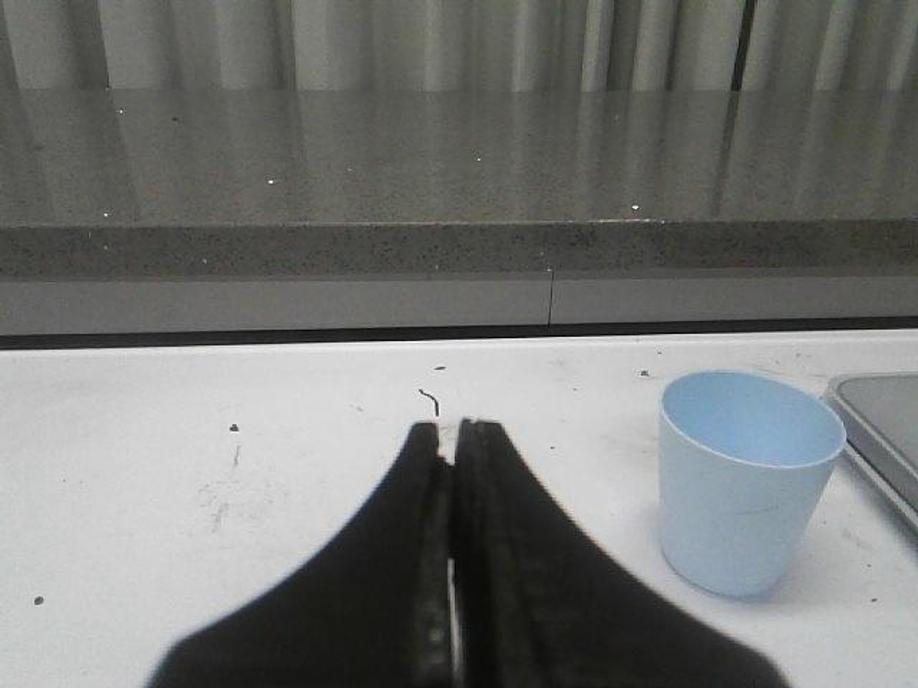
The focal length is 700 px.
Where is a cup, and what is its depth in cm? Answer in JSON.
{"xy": [746, 480], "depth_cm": 28.3}
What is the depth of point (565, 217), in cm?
52.5
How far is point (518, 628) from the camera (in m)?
0.068
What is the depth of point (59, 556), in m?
0.344
